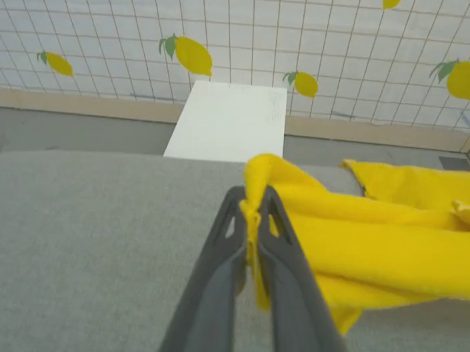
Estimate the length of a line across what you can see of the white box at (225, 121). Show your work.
Real span ≈ 21.8 cm
Edges: (179, 118), (284, 127)
Apparent span = √((284 - 179)² + (127 - 118)²) = 105 px
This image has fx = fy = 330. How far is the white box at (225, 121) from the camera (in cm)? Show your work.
Depth = focal length · real span / apparent span = 330 · 21.8 / 105 = 68.5 cm
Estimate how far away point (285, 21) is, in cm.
63.9
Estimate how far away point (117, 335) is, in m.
0.183
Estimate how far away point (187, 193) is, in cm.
26.3
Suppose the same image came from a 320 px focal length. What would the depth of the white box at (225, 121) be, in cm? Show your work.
Depth = focal length · real span / apparent span = 320 · 21.8 / 105 = 66.4 cm
